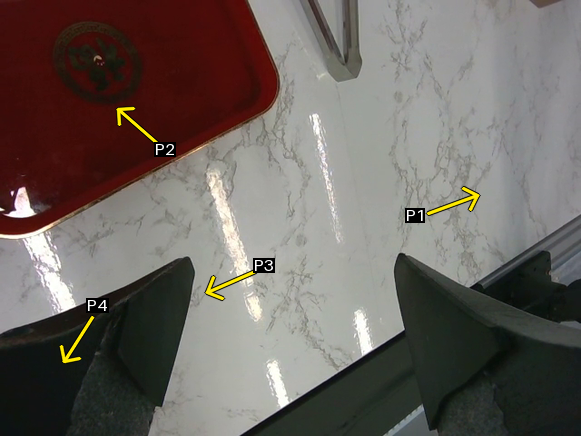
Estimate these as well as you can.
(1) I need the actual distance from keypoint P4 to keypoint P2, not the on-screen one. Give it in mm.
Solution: 237
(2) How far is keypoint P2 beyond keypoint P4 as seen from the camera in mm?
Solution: 192
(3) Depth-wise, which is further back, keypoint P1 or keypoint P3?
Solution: keypoint P1
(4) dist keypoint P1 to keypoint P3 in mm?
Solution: 384
